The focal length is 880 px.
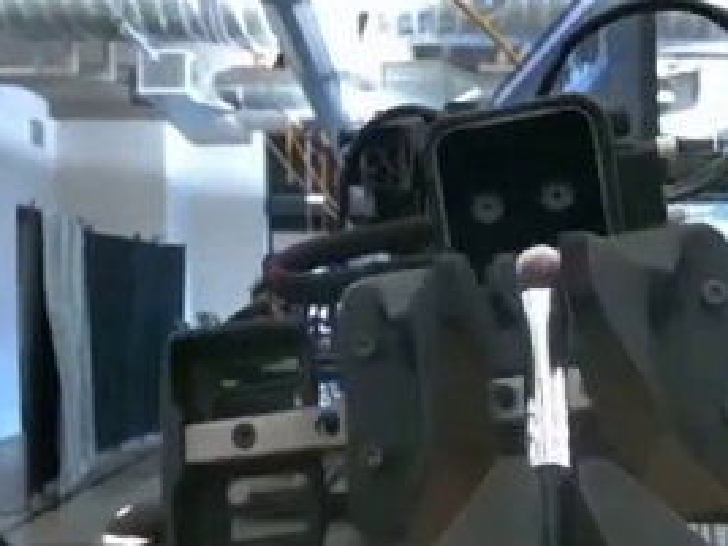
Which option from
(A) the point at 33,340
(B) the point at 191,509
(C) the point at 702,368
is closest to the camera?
(C) the point at 702,368

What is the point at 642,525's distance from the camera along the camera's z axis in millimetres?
81

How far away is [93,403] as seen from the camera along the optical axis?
5.19 meters

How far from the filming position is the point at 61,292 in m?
5.12

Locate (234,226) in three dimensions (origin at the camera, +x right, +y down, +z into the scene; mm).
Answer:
(-715, -252, 5191)

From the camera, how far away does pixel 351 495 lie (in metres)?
0.18

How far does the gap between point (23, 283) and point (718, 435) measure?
5.26 m

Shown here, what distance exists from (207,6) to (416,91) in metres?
1.11

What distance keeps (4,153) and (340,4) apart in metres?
2.06

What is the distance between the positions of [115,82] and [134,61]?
16.1cm

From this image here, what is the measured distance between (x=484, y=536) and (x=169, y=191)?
5256 millimetres

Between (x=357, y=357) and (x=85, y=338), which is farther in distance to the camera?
(x=85, y=338)

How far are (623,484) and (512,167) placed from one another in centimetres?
14.9

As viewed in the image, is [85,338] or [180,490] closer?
[180,490]

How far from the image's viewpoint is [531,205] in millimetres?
231

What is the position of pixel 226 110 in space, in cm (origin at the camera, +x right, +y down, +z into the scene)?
(-72.7, -87.8, 502.8)

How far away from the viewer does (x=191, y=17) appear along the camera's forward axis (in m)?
4.54

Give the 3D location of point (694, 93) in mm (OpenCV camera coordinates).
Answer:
(1743, -943, 4561)

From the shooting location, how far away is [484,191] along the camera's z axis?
0.767ft

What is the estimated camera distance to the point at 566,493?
0.303 ft

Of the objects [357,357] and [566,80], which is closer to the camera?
[357,357]

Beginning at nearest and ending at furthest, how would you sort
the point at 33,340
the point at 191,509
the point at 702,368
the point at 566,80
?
1. the point at 702,368
2. the point at 191,509
3. the point at 566,80
4. the point at 33,340

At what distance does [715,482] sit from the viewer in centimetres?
15.9
